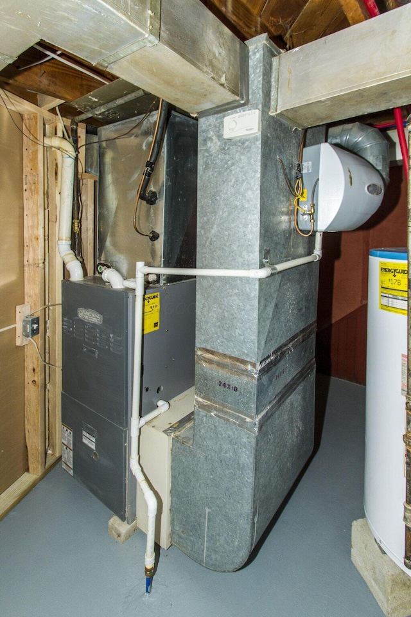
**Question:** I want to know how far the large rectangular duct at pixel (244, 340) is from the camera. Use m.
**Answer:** approx. 1.3 m

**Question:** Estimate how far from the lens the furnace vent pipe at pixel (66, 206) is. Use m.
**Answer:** approx. 1.8 m

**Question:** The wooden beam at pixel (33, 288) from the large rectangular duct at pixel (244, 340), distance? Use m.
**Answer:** approx. 1.1 m

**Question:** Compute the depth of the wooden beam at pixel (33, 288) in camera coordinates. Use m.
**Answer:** approx. 1.9 m

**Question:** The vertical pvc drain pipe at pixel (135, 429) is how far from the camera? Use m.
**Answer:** approx. 1.6 m

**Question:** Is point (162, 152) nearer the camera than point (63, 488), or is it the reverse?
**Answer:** point (162, 152)

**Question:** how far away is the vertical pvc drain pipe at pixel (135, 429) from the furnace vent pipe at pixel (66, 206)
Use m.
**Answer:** approx. 1.0 m

